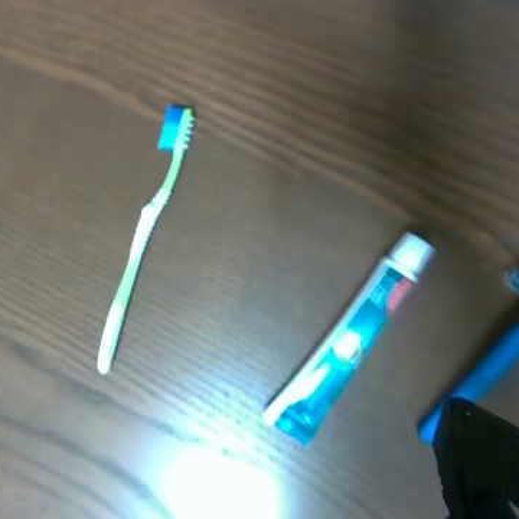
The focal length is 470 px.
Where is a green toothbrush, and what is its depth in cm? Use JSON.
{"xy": [178, 121], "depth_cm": 31.4}
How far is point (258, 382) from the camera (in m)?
0.305
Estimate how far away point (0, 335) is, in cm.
34.1
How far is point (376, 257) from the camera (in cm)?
29.3
